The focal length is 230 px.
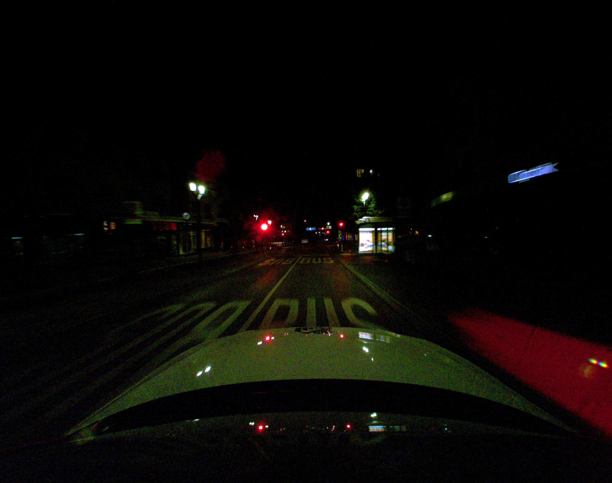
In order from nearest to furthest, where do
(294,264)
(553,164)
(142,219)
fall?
(553,164), (142,219), (294,264)

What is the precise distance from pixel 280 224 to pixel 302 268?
4158 centimetres

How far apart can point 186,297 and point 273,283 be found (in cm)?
269

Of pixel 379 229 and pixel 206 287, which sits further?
pixel 379 229

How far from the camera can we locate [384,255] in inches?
666

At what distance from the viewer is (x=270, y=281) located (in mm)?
8421

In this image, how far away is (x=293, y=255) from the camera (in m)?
22.1

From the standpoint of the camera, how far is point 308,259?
17.3m

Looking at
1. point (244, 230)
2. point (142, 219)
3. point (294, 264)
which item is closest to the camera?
point (142, 219)

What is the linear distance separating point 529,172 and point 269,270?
10.5 meters

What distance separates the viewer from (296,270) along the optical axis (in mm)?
11384

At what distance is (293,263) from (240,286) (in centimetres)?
720

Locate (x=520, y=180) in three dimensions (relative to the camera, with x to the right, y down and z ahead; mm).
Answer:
(6618, -1849, 7229)

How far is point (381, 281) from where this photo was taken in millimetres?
7201

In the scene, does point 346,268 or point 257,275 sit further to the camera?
point 346,268

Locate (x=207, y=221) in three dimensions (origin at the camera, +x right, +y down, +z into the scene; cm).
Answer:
(-1088, -195, 2437)

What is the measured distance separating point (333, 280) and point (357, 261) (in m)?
5.57

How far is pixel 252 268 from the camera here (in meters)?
13.3

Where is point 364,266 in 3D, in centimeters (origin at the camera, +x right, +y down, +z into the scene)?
(263, 125, 1107)

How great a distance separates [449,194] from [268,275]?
9371 millimetres

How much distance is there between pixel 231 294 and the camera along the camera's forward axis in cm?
657

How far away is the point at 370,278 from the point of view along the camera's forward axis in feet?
25.4
